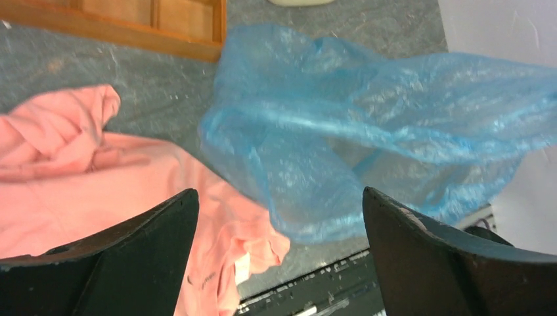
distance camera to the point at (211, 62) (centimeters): 40.9
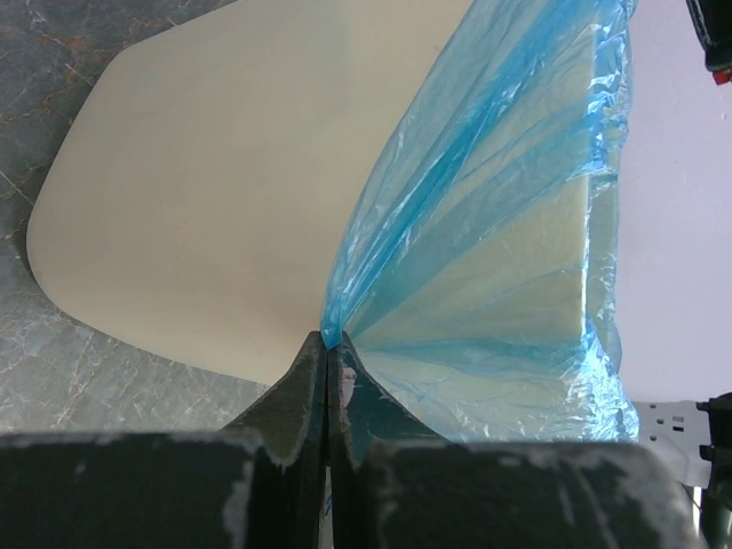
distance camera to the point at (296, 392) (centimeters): 9.4
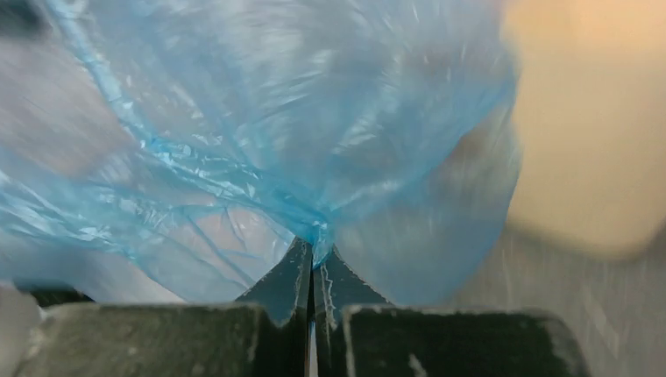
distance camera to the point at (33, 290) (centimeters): 45.4
